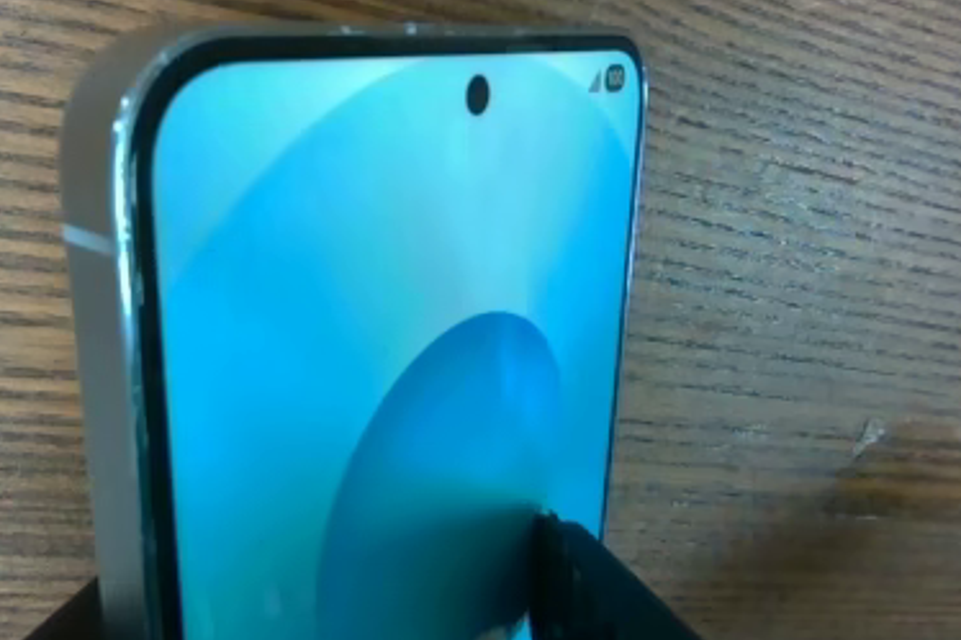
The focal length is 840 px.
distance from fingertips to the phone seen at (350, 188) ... 4.9 centimetres
